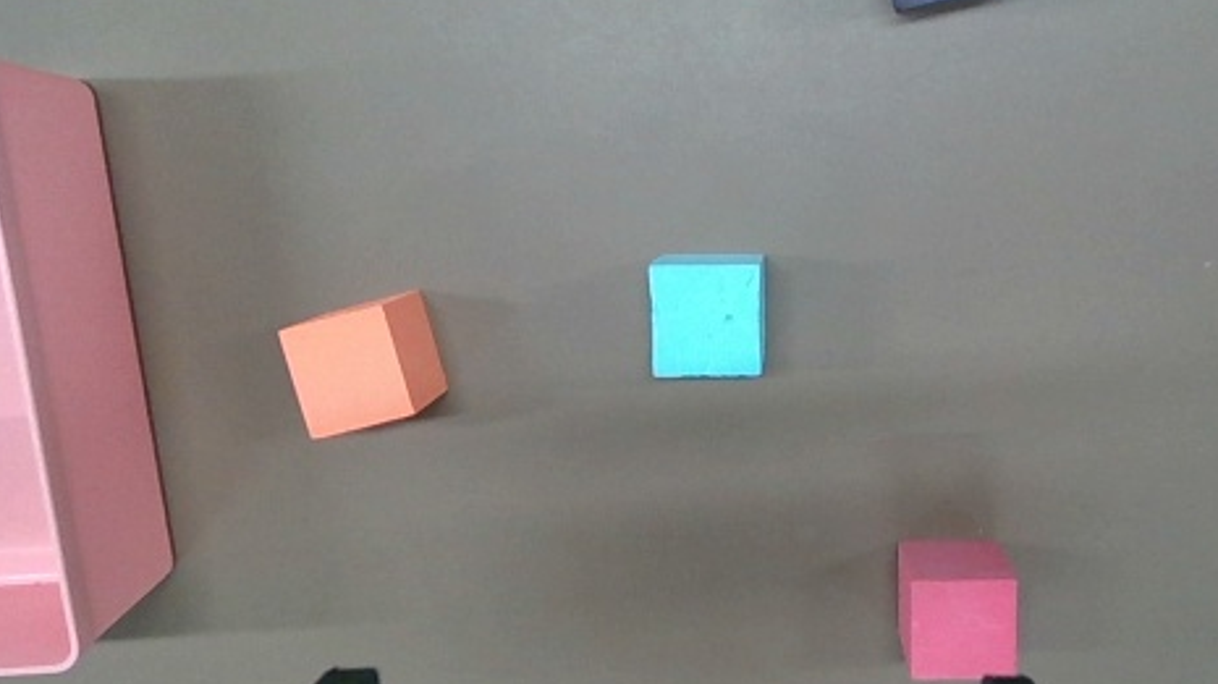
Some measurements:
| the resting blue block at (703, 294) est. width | 2.3 inches. |
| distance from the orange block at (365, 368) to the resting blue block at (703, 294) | 7.3 inches. |
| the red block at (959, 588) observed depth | 21.7 inches. |
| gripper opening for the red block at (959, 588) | 2.5 inches. |
